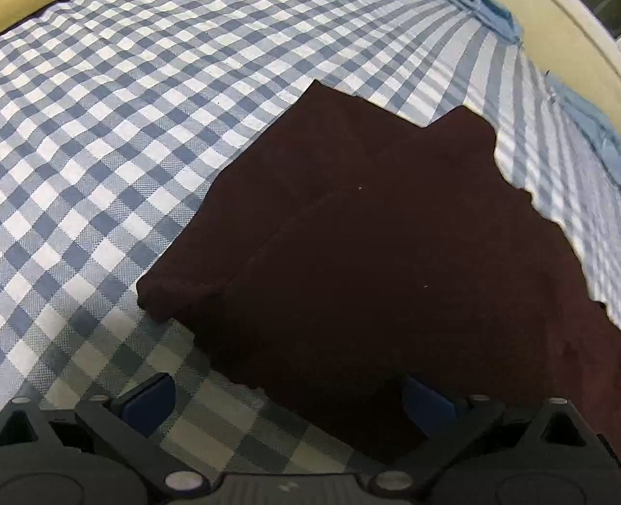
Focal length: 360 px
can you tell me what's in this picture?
a dark brown piece of fabric is lying on a blue and white checked sheet, with a black gripper along the bottom edge.

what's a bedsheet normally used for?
it's used to cover a mattress so there's a clean, comfy layer to sleep on.

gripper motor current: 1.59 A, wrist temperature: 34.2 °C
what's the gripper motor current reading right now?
the gripper motor current is 1.59 A.

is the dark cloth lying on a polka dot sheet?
no, the sheet under it has a checked pattern, not polka dots.

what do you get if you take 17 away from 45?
45 minus 17 is 28.

Range to the spot at pixel [534, 91] (centimetres)?
Roughly 66.5 cm

Any idea how far the spot at pixel [9, 148] is from the blue-and-white checked bedsheet near [69, 149] (centimetres)?
Roughly 4.4 cm

